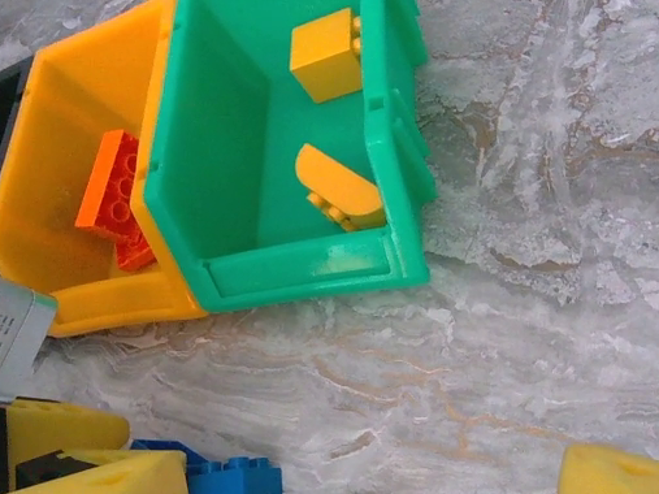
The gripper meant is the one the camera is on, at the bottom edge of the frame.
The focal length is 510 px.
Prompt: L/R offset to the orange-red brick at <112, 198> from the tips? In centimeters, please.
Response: left by 15.5 centimeters

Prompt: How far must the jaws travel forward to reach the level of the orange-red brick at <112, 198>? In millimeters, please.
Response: 231 millimeters

